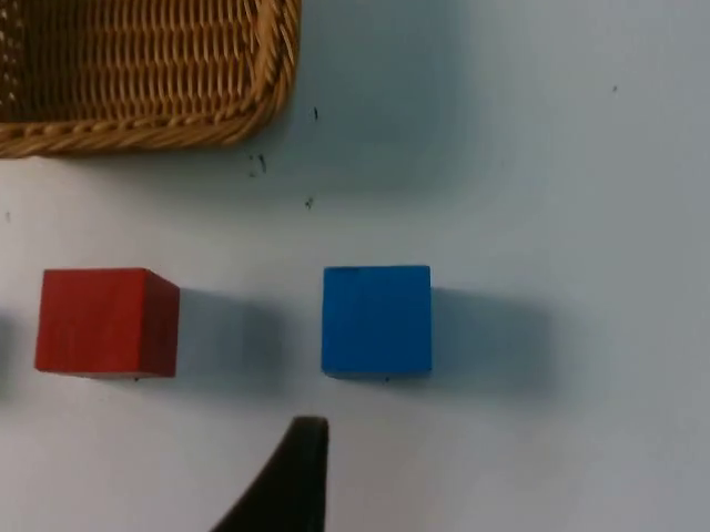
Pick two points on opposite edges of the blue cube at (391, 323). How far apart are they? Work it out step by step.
Physical span ≈ 4.9 cm
Opposite edges: (322, 323), (432, 323)
Span in the image = 432 - 322 = 110 px
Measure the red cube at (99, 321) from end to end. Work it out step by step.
Physical span ≈ 6.6 cm
Opposite edges: (39, 320), (177, 324)
Span in the image = sqrt((177 - 39)^2 + (324 - 320)^2) = 138 px
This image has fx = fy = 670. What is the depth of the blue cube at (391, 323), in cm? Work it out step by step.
Distance = focal length * physical span / span in the image = 670 * 4.9 / 110 = 29.8 cm
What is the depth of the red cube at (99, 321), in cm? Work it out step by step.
Distance = focal length * physical span / span in the image = 670 * 6.6 / 138 = 32.0 cm
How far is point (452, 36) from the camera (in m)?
0.385
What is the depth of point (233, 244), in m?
0.370
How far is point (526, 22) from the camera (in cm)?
38.3
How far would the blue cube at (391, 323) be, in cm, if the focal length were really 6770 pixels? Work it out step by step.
Distance = focal length * physical span / span in the image = 6770 * 4.9 / 110 = 301.6 cm
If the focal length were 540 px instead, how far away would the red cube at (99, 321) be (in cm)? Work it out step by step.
Distance = focal length * physical span / span in the image = 540 * 6.6 / 138 = 25.8 cm
